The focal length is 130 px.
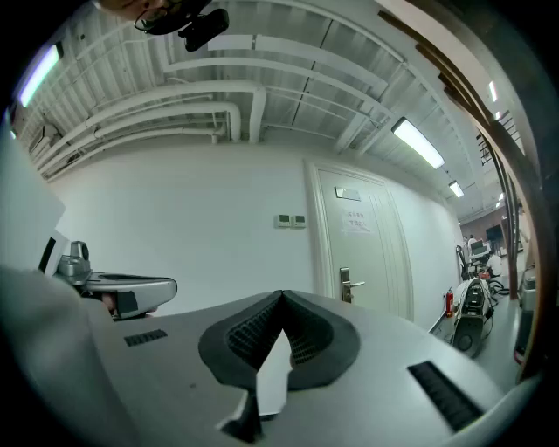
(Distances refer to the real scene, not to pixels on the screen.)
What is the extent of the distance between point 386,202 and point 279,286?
1.486 metres

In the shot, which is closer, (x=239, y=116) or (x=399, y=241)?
(x=239, y=116)

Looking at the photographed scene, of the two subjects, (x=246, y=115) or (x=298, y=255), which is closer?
(x=298, y=255)

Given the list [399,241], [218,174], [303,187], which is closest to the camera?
[218,174]

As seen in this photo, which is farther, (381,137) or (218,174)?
(381,137)

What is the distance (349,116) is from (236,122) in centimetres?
106.8

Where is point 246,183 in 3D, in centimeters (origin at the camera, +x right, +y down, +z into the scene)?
(-26.7, -30.1, 92.6)

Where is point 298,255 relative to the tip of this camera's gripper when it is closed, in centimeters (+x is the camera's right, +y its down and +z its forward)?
(10.7, 14.9, 73.8)

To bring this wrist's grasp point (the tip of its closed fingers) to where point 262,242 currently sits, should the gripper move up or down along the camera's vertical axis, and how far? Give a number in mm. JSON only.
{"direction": "down", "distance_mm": 59}

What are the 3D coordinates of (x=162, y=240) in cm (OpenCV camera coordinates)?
(-75.3, 10.0, 65.4)

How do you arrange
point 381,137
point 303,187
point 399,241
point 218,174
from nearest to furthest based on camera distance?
point 218,174
point 303,187
point 399,241
point 381,137

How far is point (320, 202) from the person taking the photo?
1.023m

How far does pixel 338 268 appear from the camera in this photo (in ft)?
2.914

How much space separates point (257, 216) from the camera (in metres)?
0.865

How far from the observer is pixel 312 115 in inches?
45.53

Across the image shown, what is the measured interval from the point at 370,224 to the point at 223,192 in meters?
1.290

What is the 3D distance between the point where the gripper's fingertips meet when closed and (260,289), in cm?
70.7

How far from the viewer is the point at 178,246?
2.213 ft

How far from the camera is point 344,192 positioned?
1145 millimetres

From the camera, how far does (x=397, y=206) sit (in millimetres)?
1356

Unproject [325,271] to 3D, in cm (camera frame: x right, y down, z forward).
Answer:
(28.3, 31.1, 83.0)

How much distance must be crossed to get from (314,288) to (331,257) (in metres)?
0.257

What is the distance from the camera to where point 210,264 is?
69.3 centimetres

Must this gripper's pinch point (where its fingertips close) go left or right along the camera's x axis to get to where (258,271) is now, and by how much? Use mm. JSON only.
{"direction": "left", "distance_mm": 141}

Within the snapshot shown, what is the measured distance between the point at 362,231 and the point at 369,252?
192 mm

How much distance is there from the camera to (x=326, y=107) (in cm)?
103.4

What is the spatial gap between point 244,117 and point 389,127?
146.9 centimetres
